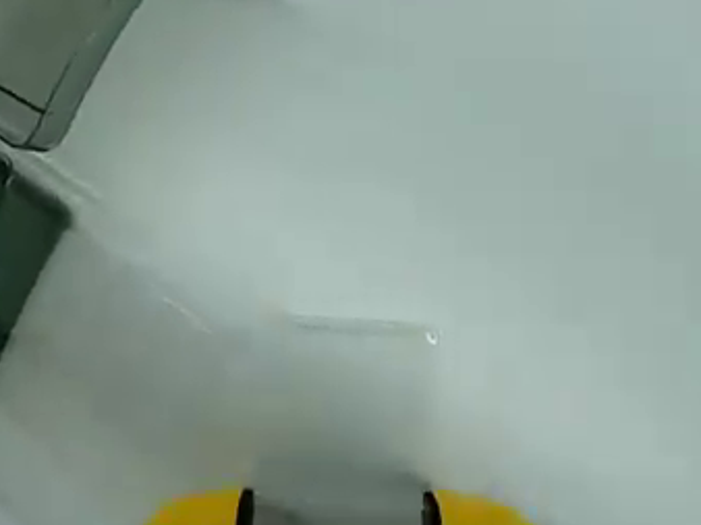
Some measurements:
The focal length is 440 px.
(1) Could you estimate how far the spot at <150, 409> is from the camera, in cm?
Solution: 12.3 cm
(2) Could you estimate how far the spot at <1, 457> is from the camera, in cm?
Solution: 11.6 cm
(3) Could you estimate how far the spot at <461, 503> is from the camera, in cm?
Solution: 9.4 cm
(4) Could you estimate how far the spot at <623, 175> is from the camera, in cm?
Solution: 14.4 cm
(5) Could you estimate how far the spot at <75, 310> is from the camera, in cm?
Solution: 12.9 cm
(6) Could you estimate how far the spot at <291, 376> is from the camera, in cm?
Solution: 12.7 cm
